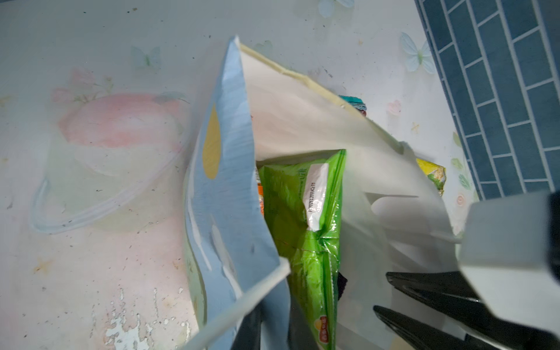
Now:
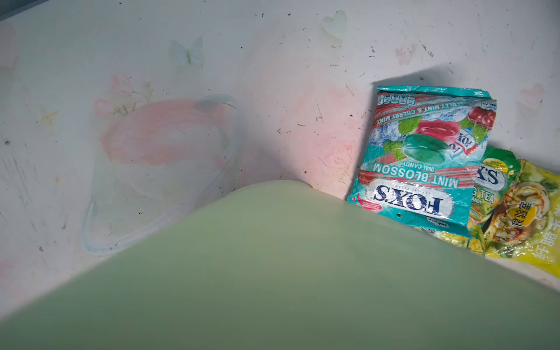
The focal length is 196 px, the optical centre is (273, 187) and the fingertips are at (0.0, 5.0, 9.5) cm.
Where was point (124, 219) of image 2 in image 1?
[80, 196]
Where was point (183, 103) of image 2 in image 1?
[142, 96]
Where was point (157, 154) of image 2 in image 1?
[116, 137]
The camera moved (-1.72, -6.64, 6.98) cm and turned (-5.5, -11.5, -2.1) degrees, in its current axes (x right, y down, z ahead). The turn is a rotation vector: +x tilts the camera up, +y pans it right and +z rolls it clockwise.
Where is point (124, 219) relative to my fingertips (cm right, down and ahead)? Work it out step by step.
Same point in image 1: (80, 196)
Lens distortion: small
With the camera's turn undone = (80, 196) rotated by (5.5, 11.5, 2.1) degrees = (145, 172)
Disparity in y = 172 - 219 = -47 px
Pixels from centre = 172 - 187 = -15 px
Depth = (focal length × move down - pixels from centre × move ahead) / disparity = (196 × (-6.64) - (-15) × 6.98) / (-47) = (-1301.44 - (-104.7)) / (-47) = -1196.74 / (-47) = 25.5 cm
Right of the camera ≈ -19.3 cm
Down from the camera ≈ 3.8 cm
Offset = (right, down, depth) - fingertips = (-19.3, 3.8, 25.5) - (0.0, 5.0, 9.5) = (-19.3, -1.2, 16.0) cm
Would closing now pinch that exact spot? no
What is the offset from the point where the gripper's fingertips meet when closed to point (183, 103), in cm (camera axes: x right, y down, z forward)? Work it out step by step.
Same point in image 1: (142, 96)
Lens distortion: small, but non-square pixels can throw off triangulation
Depth by eye ≈ 25.3 cm
Right of the camera ≈ -11.6 cm
Down from the camera ≈ -10.1 cm
Offset = (right, down, depth) - fingertips = (-11.6, -10.1, 25.3) - (0.0, 5.0, 9.5) = (-11.6, -15.1, 15.8) cm
Would closing now pinch that exact spot? no
